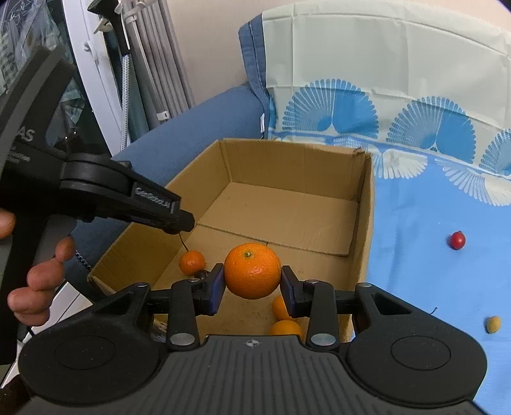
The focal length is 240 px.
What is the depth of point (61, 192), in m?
0.092
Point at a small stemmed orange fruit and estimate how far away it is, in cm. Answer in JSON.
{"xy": [192, 262], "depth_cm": 31.5}
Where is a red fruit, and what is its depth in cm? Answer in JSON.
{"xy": [457, 240], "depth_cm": 29.5}
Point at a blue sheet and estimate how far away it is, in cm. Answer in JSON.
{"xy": [431, 271], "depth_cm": 29.0}
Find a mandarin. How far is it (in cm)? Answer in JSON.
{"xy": [252, 270], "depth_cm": 12.2}
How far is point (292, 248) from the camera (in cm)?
35.0
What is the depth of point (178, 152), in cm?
41.6
